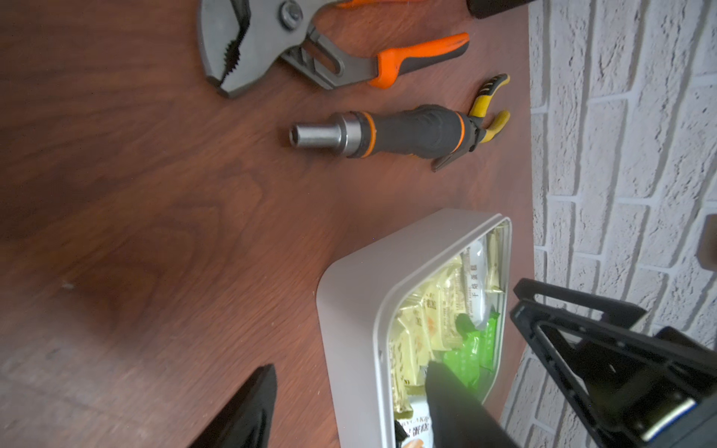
Question: remaining fingertip advance to the white packet at 412,426?
Answer: About 4.0 centimeters, forward only.

Question: Which direction, left or right, aligns the end effector with the white packet at 412,426?
Answer: Easy: right.

